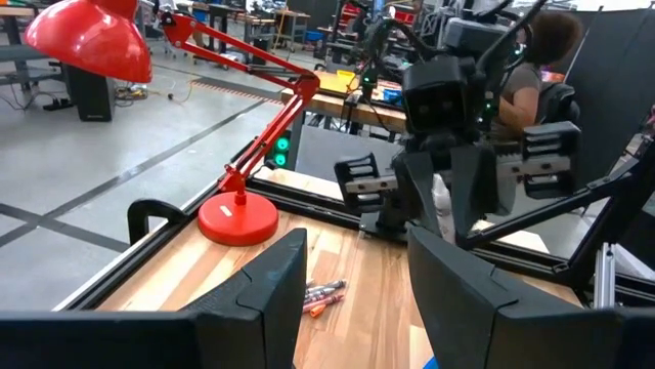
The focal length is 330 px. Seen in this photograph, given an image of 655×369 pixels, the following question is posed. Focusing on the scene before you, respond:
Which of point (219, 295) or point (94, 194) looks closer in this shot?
point (219, 295)

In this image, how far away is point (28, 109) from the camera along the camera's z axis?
10.433 feet

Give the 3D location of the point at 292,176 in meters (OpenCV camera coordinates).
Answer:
(-0.092, -0.026, 0.819)

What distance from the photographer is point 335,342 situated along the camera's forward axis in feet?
1.446

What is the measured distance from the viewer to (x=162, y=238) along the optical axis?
54.3cm

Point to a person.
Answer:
(532, 62)

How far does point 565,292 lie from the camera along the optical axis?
0.617 meters

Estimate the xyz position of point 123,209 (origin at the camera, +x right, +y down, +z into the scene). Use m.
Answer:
(-1.294, 0.140, 2.063)

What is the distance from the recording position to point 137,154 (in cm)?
273.9

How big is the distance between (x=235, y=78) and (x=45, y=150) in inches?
135.80

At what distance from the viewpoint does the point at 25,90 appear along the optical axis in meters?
3.311

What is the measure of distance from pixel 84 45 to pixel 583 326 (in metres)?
0.454

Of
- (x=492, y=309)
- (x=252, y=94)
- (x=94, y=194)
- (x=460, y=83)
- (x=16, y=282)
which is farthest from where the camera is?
(x=252, y=94)

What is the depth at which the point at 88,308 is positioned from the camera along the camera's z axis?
1.358 ft

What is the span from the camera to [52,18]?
1.115ft

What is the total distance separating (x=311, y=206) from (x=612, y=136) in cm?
346.8

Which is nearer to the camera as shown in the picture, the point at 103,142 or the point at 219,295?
the point at 219,295

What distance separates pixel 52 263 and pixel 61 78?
2806mm
